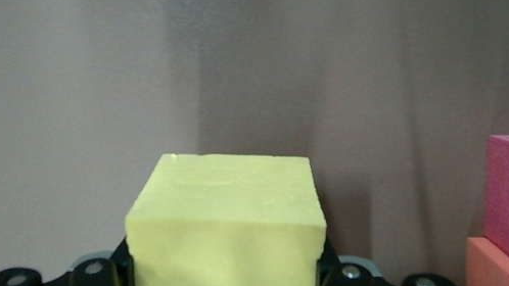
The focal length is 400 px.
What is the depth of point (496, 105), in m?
0.23
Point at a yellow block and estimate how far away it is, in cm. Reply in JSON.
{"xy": [226, 229], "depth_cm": 12.0}
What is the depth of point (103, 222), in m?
0.23
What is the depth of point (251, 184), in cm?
14.3
